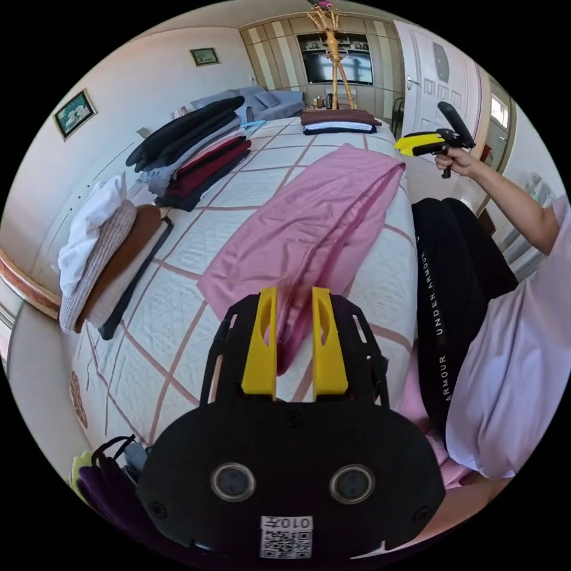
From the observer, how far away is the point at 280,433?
0.04 m

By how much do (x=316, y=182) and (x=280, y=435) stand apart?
1.270 ft

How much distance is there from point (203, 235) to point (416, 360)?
21.08 inches

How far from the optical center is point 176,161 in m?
0.27

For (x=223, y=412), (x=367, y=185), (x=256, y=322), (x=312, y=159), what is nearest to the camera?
(x=223, y=412)

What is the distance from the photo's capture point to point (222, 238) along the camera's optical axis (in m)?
0.30

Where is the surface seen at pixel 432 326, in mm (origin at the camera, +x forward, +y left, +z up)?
(238, -272, -64)

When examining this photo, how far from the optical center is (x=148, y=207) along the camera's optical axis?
0.934ft

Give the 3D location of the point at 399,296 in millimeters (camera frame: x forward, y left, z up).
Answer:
(201, -157, -6)

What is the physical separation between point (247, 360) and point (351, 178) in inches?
15.04

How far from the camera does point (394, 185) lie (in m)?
0.28

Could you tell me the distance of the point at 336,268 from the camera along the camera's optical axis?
0.720ft

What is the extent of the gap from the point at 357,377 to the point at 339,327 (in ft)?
0.10

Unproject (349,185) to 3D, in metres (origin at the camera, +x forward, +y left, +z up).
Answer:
(0.281, -0.125, 0.214)

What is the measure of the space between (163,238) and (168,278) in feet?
0.46

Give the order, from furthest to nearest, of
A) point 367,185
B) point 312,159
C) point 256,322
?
point 312,159, point 367,185, point 256,322

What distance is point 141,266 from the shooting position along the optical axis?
12.06 inches

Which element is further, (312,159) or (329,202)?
(312,159)

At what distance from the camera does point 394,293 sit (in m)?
0.20

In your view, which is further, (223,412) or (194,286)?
(194,286)

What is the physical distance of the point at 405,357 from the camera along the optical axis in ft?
0.59

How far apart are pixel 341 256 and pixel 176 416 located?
350 mm

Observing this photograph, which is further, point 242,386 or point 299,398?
point 299,398
